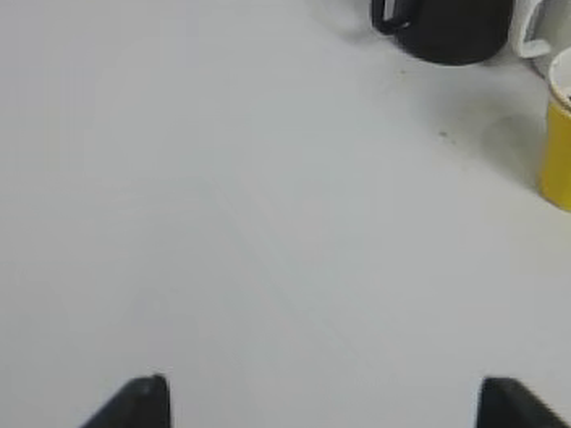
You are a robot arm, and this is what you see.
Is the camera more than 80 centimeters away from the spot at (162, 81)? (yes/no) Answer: No.
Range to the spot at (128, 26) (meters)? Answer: The spot at (128, 26) appears at a camera distance of 0.634 meters.
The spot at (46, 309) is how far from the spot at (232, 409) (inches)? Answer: Going straight from the spot at (232, 409) to the spot at (46, 309) covers 4.8 inches.
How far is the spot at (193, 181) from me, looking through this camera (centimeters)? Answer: From the lens, the spot at (193, 181) is about 51.2 centimeters away.
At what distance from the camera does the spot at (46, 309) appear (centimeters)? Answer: Along the camera's viewing axis, the spot at (46, 309) is 44.2 centimeters out.
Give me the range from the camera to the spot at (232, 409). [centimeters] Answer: The spot at (232, 409) lies at roughly 39.8 centimeters from the camera.
